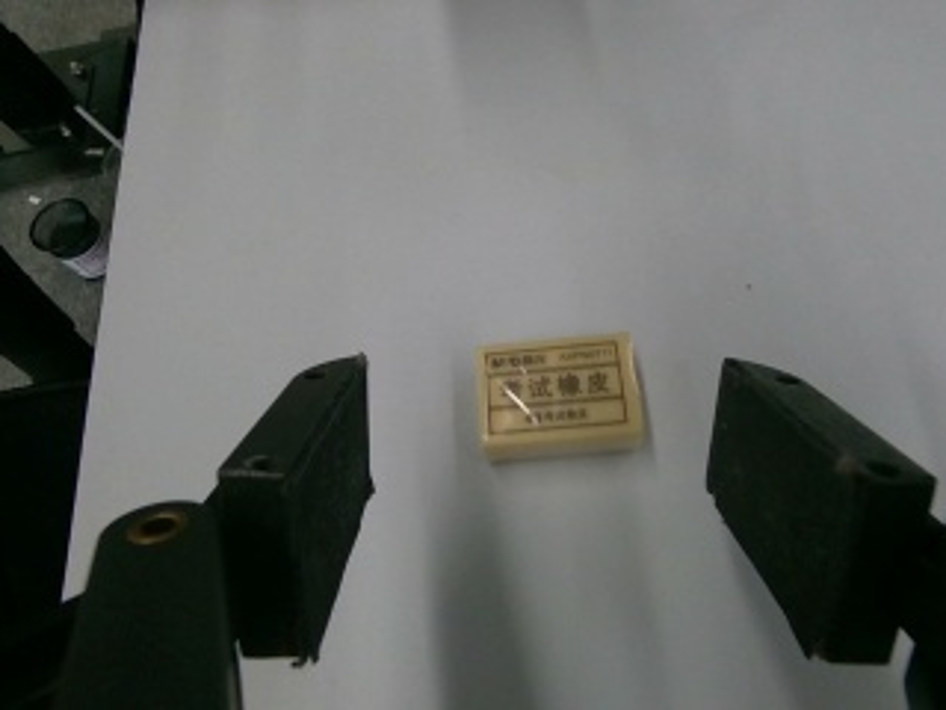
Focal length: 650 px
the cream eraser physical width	0.032 m
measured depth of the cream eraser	0.131 m
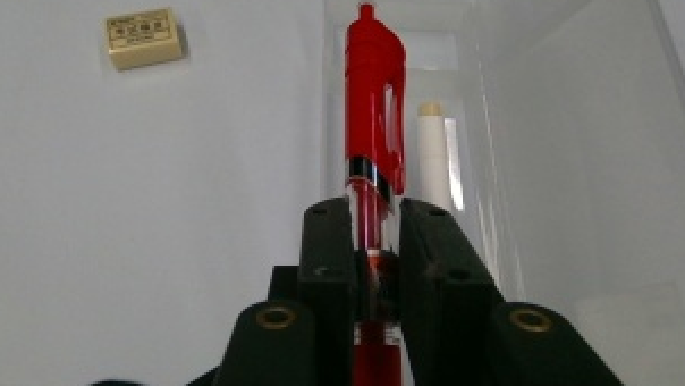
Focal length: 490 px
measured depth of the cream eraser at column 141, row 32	0.228 m
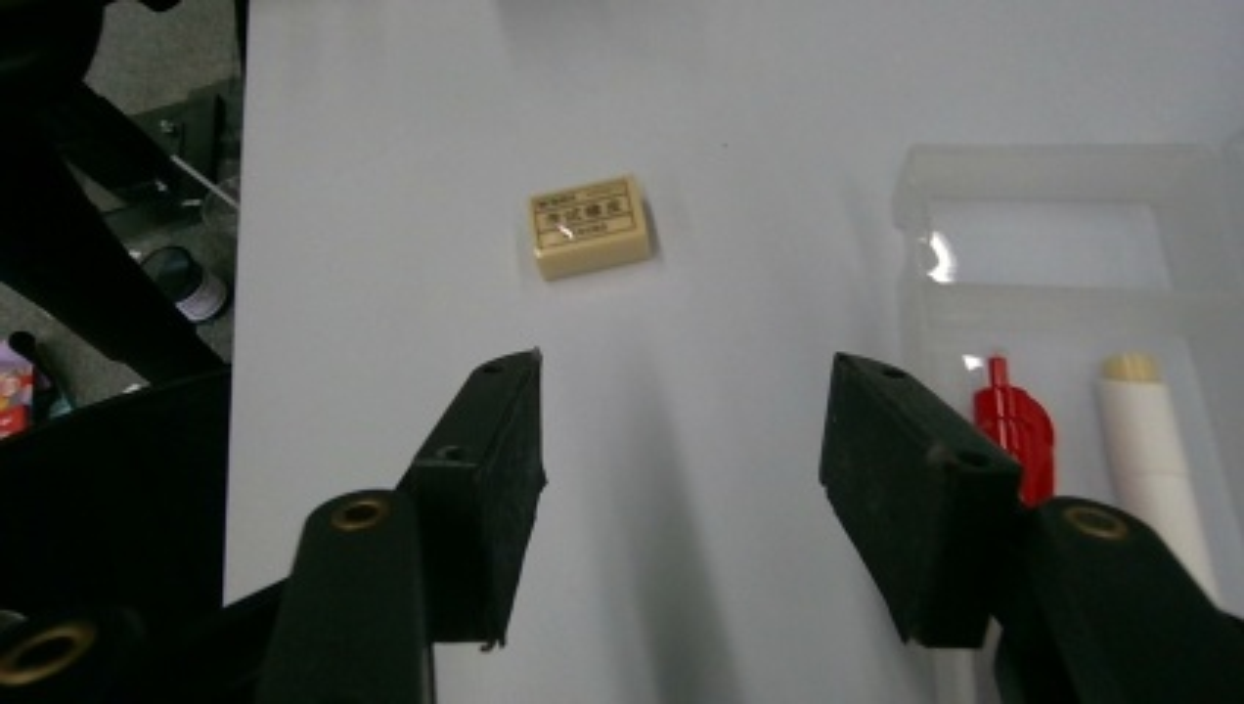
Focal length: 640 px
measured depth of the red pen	0.143 m
